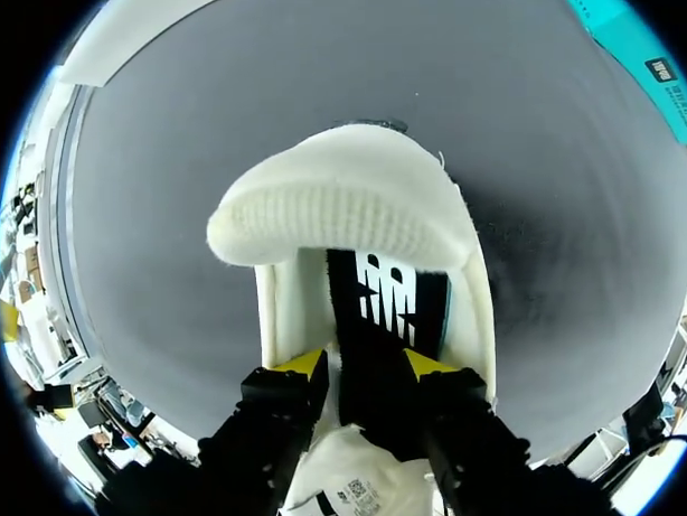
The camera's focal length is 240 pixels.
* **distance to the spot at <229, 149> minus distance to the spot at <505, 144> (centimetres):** 3
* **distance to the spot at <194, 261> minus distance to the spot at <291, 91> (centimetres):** 4
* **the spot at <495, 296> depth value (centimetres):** 14
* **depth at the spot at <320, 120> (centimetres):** 13
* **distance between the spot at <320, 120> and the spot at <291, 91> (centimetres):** 3
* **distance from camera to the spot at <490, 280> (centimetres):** 14
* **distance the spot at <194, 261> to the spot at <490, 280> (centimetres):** 23
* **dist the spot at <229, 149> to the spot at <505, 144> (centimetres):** 19
